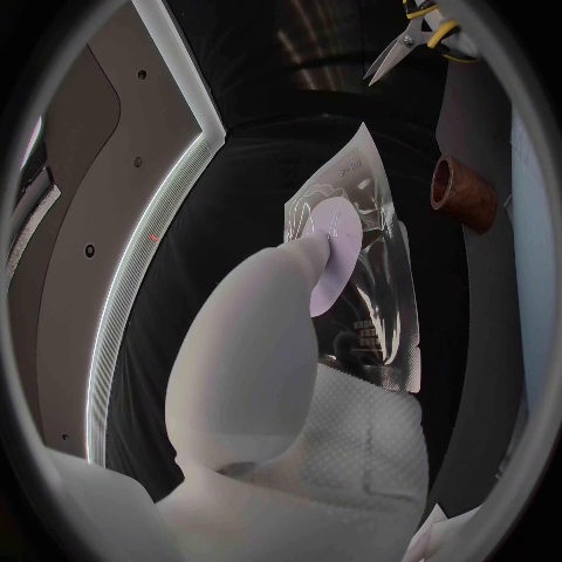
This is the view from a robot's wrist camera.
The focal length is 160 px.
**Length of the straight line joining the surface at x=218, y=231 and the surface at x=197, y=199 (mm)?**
Roughly 458mm.

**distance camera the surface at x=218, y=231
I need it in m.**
Roughly 0.871m.

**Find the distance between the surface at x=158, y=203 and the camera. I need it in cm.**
Roughly 98.0cm.

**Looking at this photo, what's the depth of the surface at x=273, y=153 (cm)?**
Roughly 96.7cm.

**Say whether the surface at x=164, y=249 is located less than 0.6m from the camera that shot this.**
No.

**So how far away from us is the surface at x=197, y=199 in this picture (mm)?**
Roughly 1082mm.

